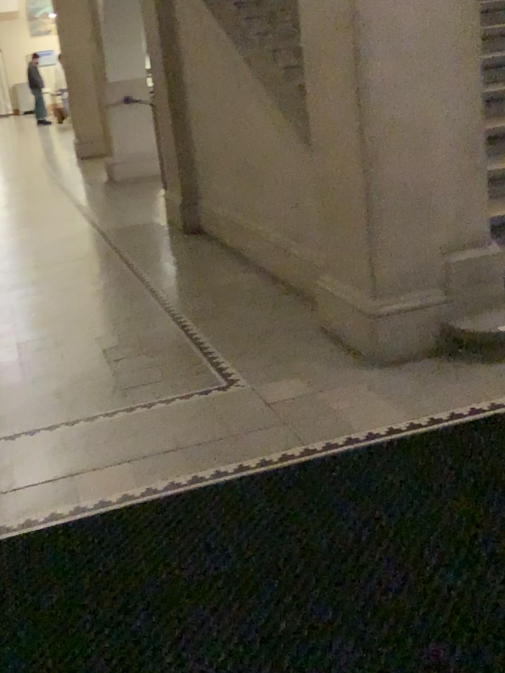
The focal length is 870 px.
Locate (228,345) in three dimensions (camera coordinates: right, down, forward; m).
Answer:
(-0.12, 0.04, 4.18)

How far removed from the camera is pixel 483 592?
7.32ft

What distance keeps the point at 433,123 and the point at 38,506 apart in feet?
6.87

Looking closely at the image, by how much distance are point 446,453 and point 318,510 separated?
52cm

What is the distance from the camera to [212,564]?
2.47 m

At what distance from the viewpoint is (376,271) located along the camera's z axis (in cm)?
361

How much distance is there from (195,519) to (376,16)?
6.51ft

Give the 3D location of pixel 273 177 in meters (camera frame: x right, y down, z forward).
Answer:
(0.12, -0.90, 4.89)

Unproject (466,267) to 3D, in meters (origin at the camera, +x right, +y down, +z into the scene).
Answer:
(0.90, -0.29, 3.72)

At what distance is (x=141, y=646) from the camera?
218cm

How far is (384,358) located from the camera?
370cm

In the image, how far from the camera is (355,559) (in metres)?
2.43

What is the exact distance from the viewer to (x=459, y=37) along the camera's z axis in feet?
11.3

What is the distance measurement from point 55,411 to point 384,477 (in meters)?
1.49

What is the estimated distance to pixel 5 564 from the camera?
2.58m

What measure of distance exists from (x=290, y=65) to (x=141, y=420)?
213cm

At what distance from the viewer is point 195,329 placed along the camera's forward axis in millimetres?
4441
